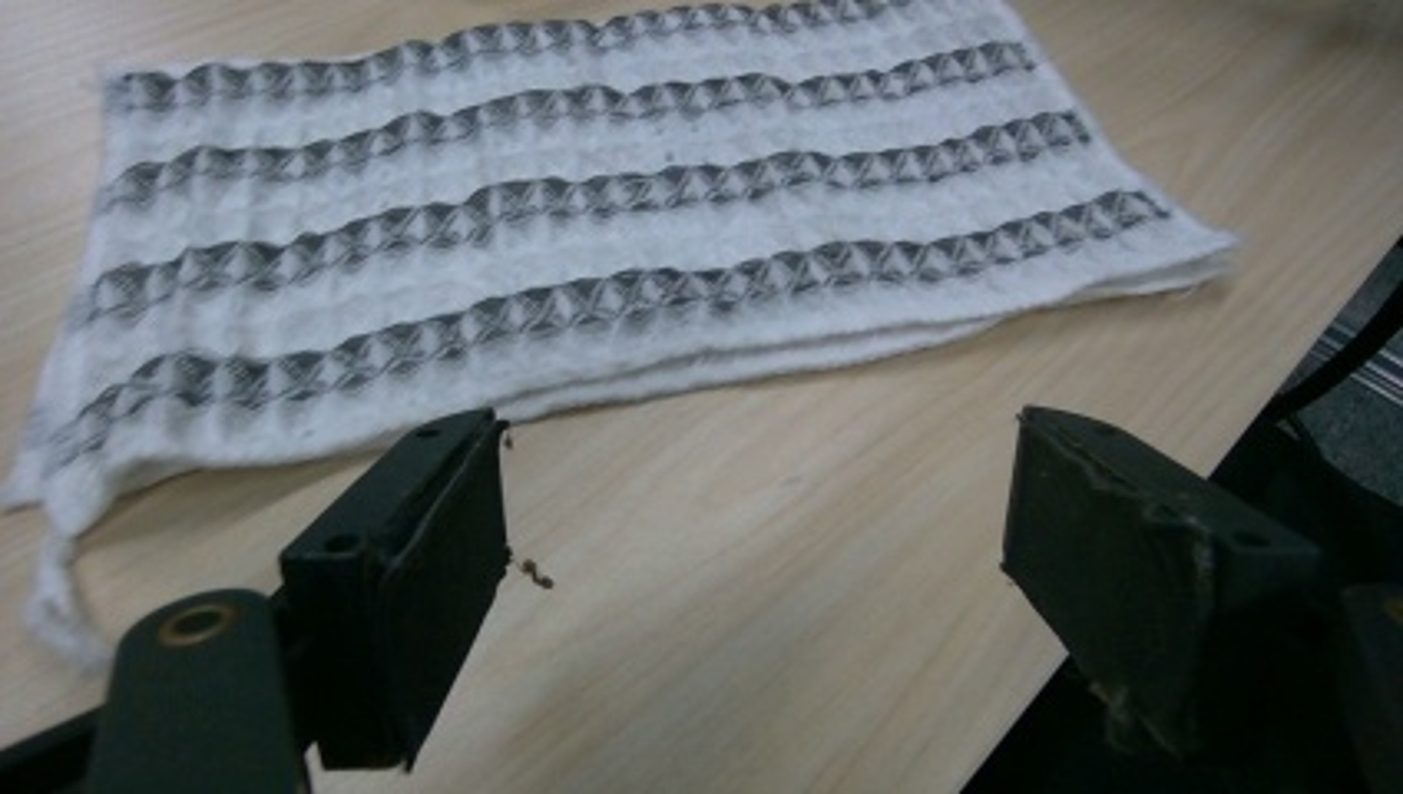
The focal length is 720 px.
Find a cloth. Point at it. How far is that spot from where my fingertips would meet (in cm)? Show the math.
Where the fingertips would meet: at (762, 444), depth ≈ 11.4 cm
Cloth: at (527, 220), depth ≈ 17.4 cm
Ahead = object depth − fingertip depth = 17.4 − 11.4 = 6.0 cm
Right of the fingertips ≈ -5.2 cm
Down from the fingertips ≈ -5.1 cm
Total distance = √(ahead² + right² + down²) = √(6.0² + (-5.2)² + (-5.1)²) = 9.4 cm
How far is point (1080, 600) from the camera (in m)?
0.080
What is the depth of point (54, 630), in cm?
12.0
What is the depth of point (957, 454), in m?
0.153
